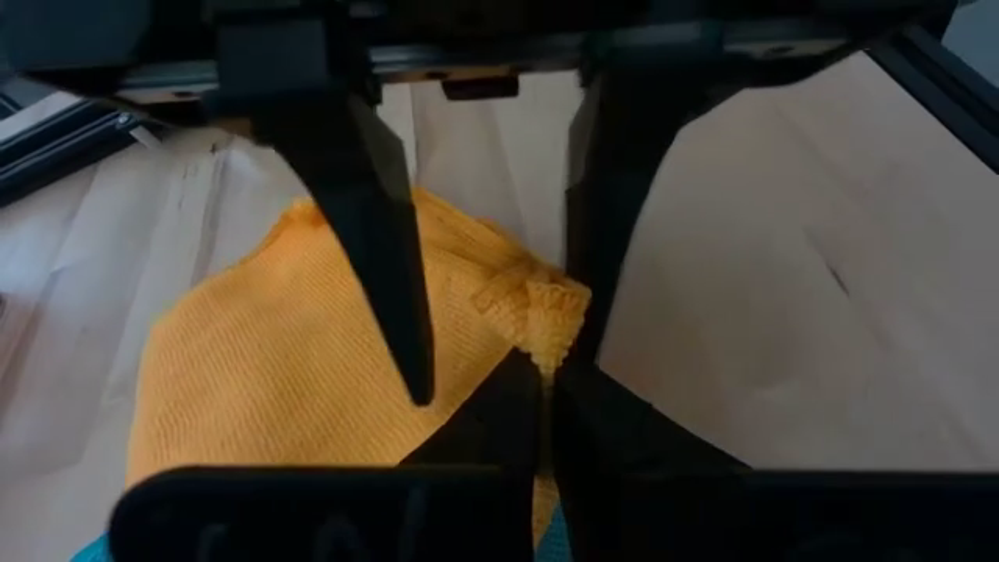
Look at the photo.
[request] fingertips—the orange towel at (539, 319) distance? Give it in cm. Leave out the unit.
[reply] 1.3
